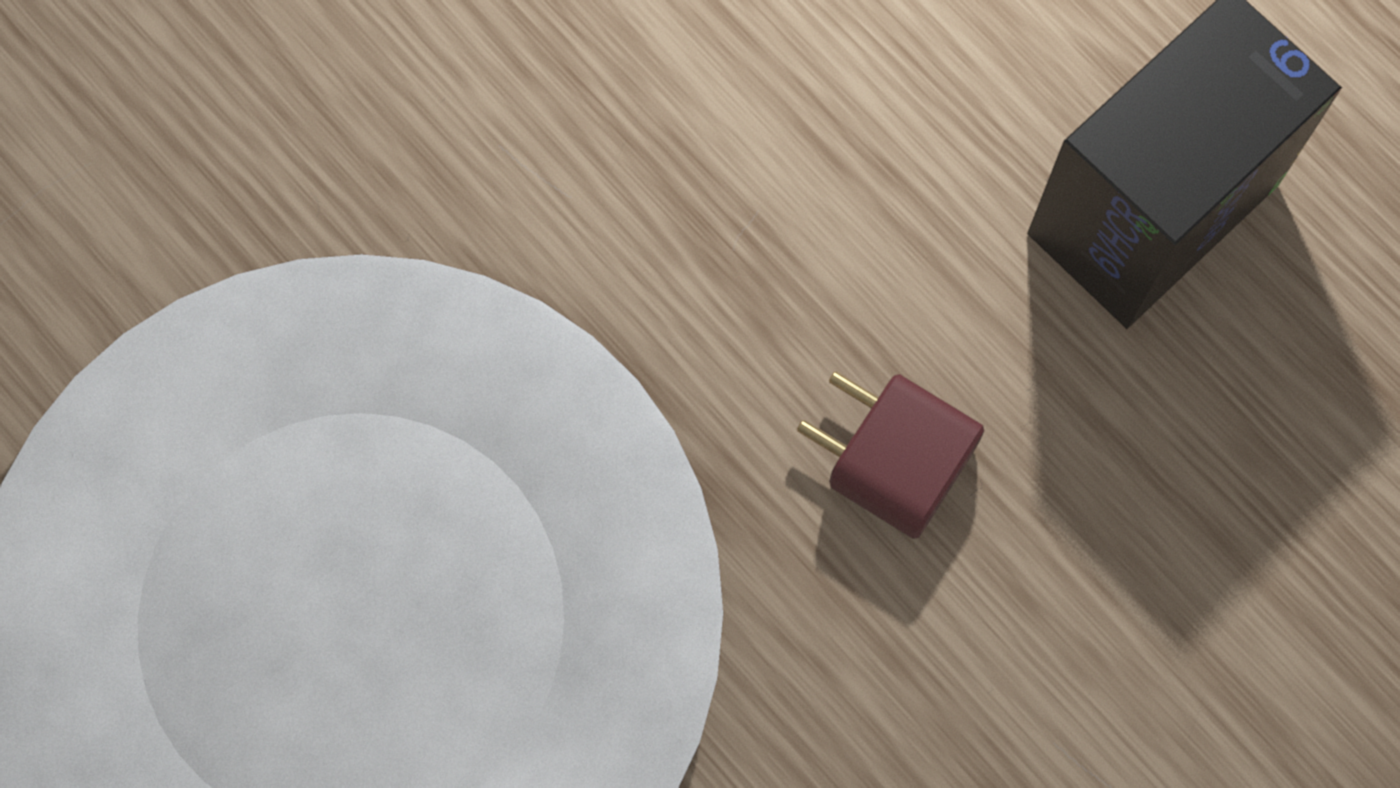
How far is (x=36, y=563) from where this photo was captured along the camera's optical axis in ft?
2.480

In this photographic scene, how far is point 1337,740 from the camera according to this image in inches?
29.77

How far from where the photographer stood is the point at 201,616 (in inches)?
29.95

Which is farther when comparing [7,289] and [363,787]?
[7,289]

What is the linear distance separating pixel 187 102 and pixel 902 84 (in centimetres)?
23.8

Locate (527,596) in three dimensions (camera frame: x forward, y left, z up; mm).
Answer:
(763, 54, -63)

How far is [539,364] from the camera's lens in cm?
77.5

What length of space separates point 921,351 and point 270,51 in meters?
0.239

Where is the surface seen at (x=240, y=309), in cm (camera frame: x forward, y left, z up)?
(77.8, 14.6, 2.7)

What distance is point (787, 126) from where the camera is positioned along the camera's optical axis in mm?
812

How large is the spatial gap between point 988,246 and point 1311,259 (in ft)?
0.346

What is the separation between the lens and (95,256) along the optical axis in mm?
798

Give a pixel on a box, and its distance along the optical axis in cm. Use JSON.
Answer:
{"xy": [1179, 157], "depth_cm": 72.1}

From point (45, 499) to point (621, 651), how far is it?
185 millimetres

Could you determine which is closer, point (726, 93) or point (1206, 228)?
point (1206, 228)

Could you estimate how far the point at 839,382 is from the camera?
30.42 inches

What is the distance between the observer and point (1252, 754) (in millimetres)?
755
